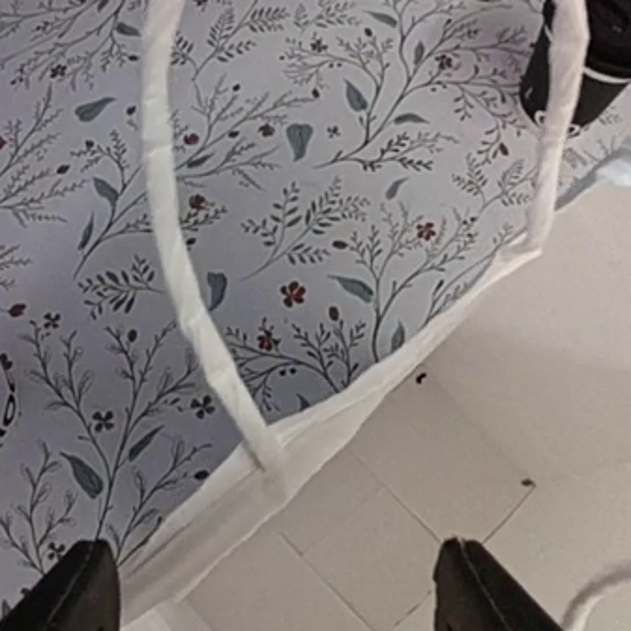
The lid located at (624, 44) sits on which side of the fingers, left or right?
Right.
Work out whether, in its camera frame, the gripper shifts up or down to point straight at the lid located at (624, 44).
Up.
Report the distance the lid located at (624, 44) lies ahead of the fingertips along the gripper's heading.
0.334 metres.
